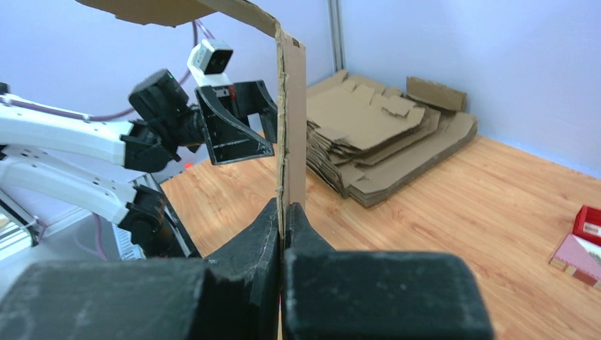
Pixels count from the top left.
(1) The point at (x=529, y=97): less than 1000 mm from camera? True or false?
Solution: true
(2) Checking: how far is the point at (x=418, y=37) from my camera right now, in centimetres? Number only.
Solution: 79.5
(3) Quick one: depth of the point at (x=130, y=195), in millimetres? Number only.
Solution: 556
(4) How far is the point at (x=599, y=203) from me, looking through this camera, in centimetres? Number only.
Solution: 55.9
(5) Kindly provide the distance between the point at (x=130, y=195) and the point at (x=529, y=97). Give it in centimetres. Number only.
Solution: 83.1
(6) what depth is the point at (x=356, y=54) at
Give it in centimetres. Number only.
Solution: 101.6
